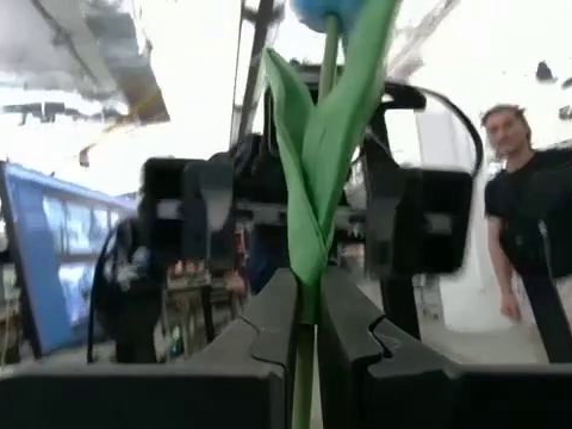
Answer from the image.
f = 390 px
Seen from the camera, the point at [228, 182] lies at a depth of 0.22 m.
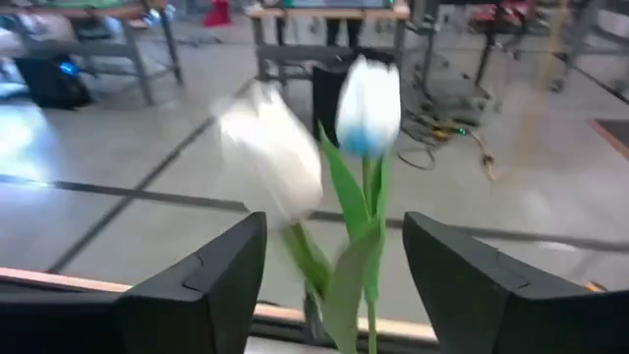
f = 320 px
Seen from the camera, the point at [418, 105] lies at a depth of 2.91 m.
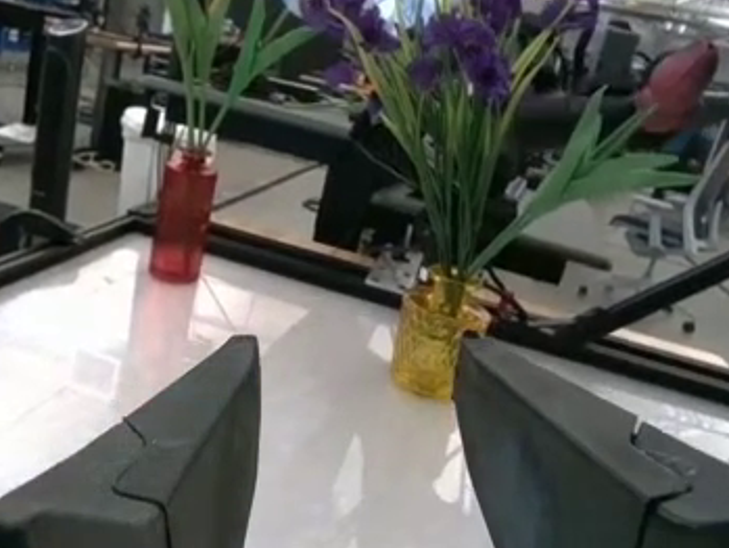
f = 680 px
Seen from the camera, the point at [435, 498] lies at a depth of 0.44 m.
